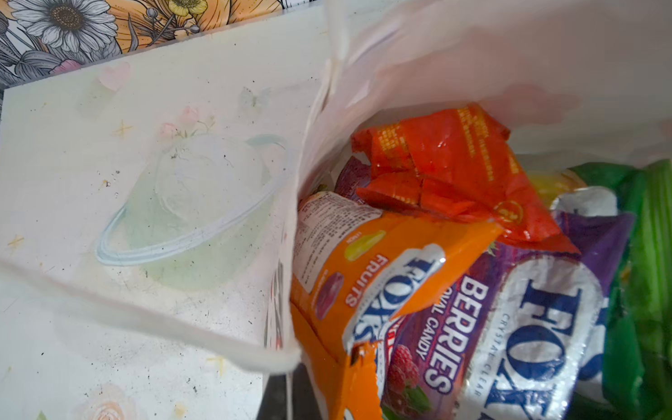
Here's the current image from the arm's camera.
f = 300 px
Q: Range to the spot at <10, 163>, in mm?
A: 378 mm
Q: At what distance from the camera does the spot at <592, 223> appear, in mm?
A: 154 mm
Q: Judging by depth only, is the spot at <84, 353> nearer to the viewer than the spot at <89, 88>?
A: yes
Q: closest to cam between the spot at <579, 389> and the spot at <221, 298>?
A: the spot at <579, 389>
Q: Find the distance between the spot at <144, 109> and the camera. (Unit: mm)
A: 407 mm
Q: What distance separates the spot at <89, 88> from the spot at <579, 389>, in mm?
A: 602 mm
